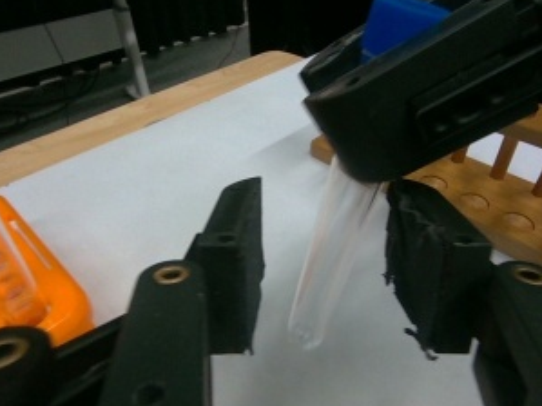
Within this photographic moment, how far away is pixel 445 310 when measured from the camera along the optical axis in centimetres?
7.5

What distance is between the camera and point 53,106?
1.784 metres

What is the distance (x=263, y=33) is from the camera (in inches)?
55.62

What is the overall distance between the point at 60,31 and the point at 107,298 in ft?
5.262

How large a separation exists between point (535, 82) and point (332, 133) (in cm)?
3.8

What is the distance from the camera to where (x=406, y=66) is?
0.070m

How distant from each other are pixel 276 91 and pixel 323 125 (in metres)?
0.373

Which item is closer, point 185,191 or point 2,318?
point 2,318

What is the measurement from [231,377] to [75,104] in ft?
6.186

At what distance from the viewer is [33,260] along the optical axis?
0.195 m

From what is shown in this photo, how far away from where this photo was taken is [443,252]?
7.1cm

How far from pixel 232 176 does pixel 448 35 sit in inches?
10.27

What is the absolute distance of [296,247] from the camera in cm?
25.9

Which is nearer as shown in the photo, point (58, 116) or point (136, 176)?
point (136, 176)

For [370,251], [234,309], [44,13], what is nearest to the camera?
[234,309]

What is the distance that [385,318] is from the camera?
0.708ft

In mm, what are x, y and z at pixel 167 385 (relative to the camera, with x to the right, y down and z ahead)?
(-13, 22, 49)

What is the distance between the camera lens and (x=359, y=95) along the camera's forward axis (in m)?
0.073

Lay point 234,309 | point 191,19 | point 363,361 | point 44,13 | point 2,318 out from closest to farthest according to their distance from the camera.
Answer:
point 234,309 < point 2,318 < point 363,361 < point 44,13 < point 191,19

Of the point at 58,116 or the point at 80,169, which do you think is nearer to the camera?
the point at 80,169

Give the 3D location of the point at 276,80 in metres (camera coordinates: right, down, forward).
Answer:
(0.007, -0.143, 0.459)

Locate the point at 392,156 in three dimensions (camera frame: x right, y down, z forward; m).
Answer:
(0.025, -0.010, 0.080)

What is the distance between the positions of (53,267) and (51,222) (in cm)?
11.0
